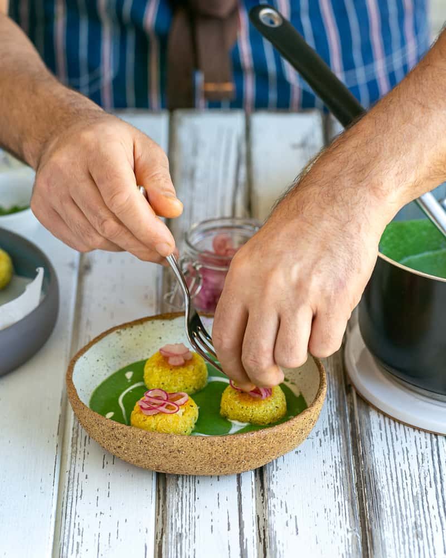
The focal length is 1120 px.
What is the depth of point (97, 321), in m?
0.916
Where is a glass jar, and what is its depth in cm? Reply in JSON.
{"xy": [211, 258], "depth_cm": 91.1}
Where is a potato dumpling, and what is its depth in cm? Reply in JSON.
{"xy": [166, 420], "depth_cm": 74.8}
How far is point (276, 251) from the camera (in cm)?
70.4
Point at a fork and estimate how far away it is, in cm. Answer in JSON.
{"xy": [191, 313], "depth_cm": 82.3}
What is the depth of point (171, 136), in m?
1.191
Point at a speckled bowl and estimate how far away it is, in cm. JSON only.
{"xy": [175, 445], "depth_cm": 71.7}
